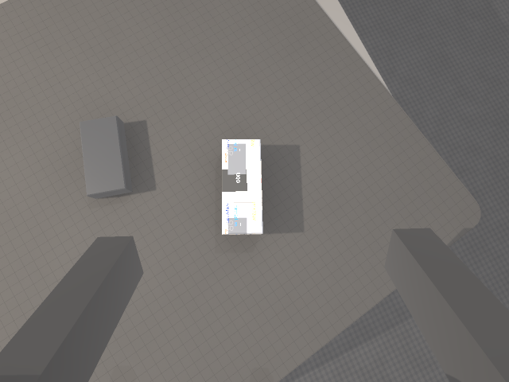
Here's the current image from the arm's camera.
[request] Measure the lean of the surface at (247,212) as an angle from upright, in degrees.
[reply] 90
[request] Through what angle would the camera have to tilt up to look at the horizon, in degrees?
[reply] 79
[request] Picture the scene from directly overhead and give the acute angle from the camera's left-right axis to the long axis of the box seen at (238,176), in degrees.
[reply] 89
